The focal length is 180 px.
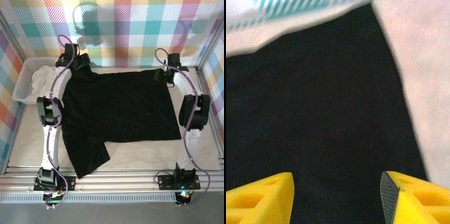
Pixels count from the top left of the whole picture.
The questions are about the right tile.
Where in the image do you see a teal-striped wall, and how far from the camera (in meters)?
(290, 7), 0.240 meters

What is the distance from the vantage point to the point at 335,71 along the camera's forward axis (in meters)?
0.209

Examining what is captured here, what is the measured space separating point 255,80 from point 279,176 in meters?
0.176

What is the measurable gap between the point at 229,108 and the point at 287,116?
0.263 feet

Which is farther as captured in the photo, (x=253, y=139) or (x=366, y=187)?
(x=253, y=139)

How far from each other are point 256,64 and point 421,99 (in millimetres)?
200

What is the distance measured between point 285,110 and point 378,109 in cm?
10.6

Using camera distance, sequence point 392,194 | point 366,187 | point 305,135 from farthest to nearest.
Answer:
point 305,135
point 366,187
point 392,194

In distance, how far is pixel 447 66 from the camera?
0.191m

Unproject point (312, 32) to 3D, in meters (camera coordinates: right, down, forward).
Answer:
(-0.031, -0.098, 0.224)

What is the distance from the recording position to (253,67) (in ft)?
0.756

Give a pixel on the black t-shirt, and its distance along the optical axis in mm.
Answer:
[304,102], 210 mm

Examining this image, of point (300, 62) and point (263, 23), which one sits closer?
point (300, 62)

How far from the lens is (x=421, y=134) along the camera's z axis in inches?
7.32

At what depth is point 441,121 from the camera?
0.605 ft

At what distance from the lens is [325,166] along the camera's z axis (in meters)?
0.195

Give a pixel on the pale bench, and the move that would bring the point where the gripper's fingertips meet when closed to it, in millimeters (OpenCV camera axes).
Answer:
(448,84), offset (114, -64, 96)

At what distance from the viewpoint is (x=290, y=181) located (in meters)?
0.088

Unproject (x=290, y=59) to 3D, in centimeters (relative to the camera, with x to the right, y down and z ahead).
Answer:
(-5.8, -6.4, 22.2)

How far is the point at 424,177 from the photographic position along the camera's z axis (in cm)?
17.9
